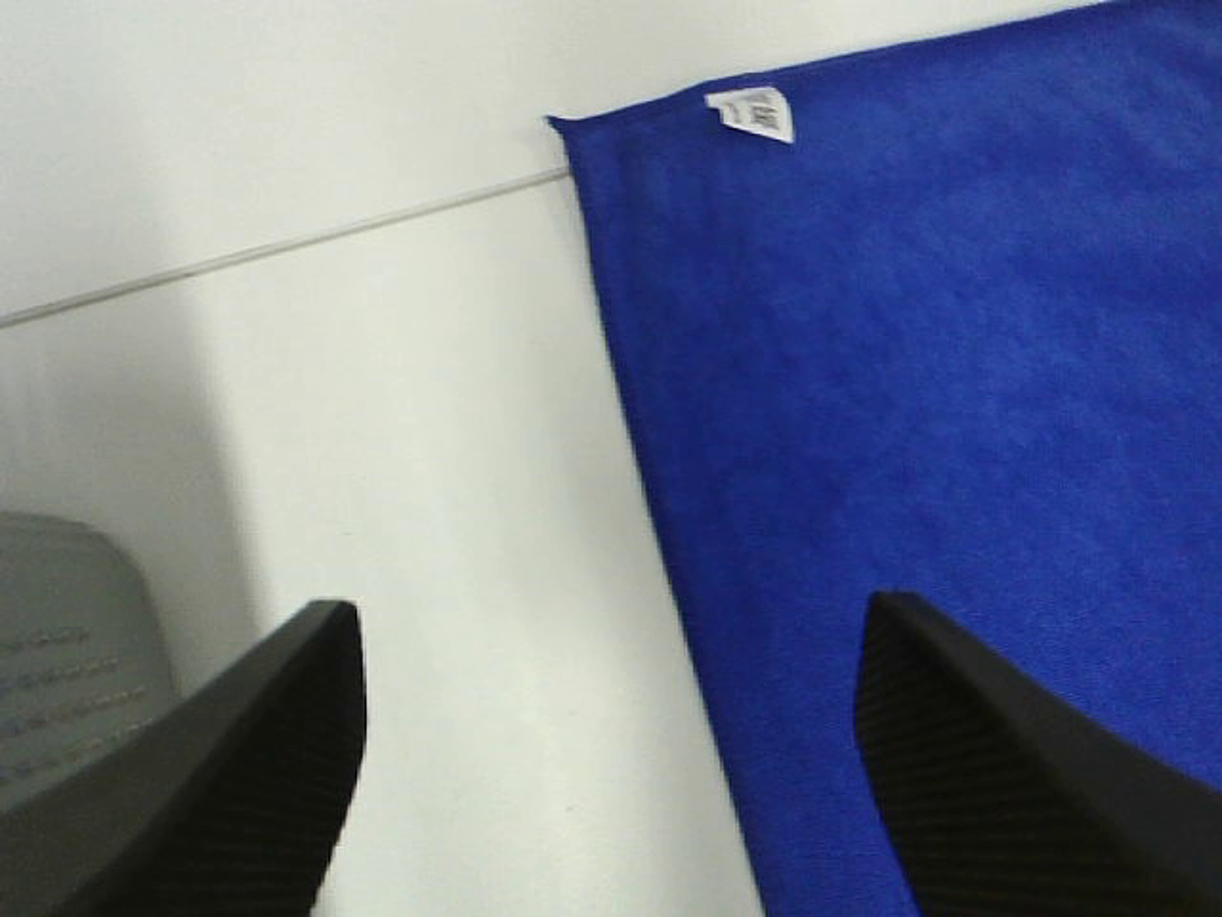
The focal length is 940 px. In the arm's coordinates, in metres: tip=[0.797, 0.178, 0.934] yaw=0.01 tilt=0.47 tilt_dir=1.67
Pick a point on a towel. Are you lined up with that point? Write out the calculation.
Towel: pixel (913, 335)
Spot straight below the gripper: (620, 567)
Error right in the image ≈ 0.103 m
Error up in the image ≈ 0.084 m
Image right, in the arm's axes = (cos(yaw), sin(yaw)) = (cos(0.01), sin(0.01)) = (1.000, 0.010)
Image up, in the arm's axes = (-sin(yaw), cos(yaw)) = (-0.010, 1.000)
Move = error right × image right + error up × image up = 0.103 × (1.000, 0.010) + 0.084 × (-0.010, 1.000) = (0.102, 0.085) m
Goal = tip + move = (0.797, 0.178) + (0.102, 0.085) = (0.899, 0.263) m
Distance to move = √(0.102² + 0.085²) = 0.133 m
Lined up (within 0.02 m)? 0.133 ≥ 0.02, so no
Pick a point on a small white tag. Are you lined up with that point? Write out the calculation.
Small white tag: pixel (757, 109)
Spot straight below the gripper: (620, 567)
Error right in the image ≈ 0.048 m
Error up in the image ≈ 0.167 m
Image right, in the arm's axes = (cos(yaw), sin(yaw)) = (cos(0.01), sin(0.01)) = (1.000, 0.010)
Image up, in the arm's axes = (-sin(yaw), cos(yaw)) = (-0.010, 1.000)
Move = error right × image right + error up × image up = 0.048 × (1.000, 0.010) + 0.167 × (-0.010, 1.000) = (0.046, 0.167) m
Goal = tip + move = (0.797, 0.178) + (0.046, 0.167) = (0.843, 0.345) m
Distance to move = √(0.046² + 0.167²) = 0.173 m
Lined up (within 0.02 m)? 0.173 ≥ 0.02, so no
